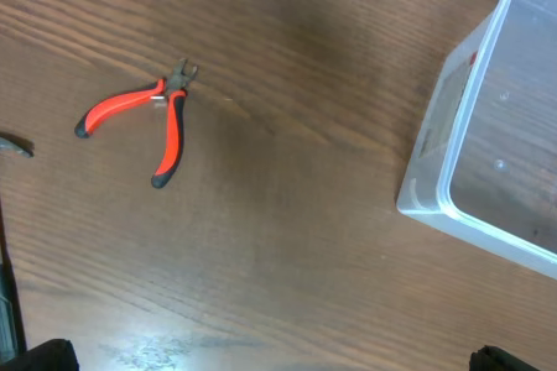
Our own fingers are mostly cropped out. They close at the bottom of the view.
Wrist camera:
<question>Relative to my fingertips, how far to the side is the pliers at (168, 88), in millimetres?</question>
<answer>left by 89</answer>
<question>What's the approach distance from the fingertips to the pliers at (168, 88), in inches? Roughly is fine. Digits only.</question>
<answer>11</answer>
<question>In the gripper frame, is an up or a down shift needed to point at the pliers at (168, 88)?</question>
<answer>up</answer>
